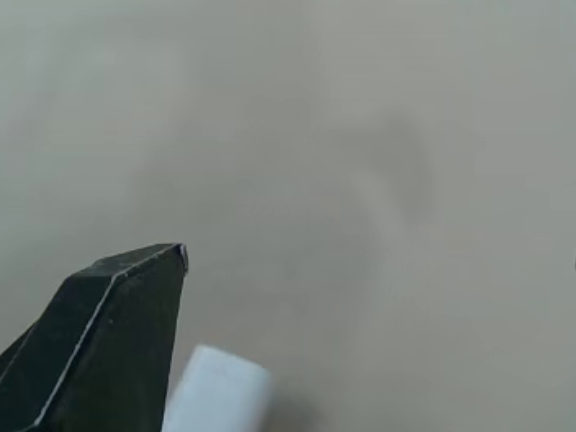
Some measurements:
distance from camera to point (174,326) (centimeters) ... 10.1
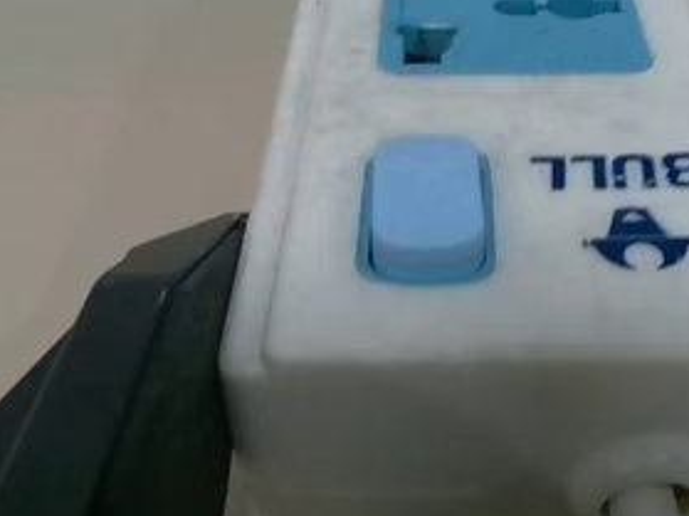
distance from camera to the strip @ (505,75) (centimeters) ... 10.7
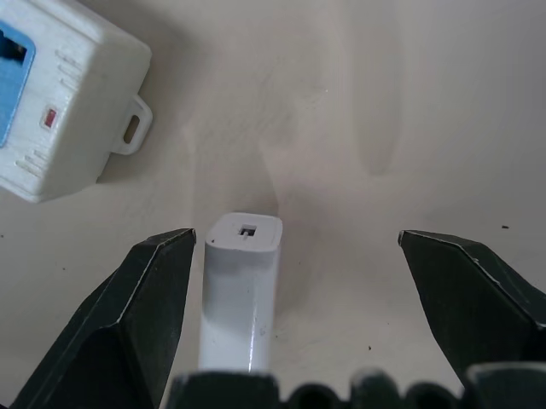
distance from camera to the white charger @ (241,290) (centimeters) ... 9.9
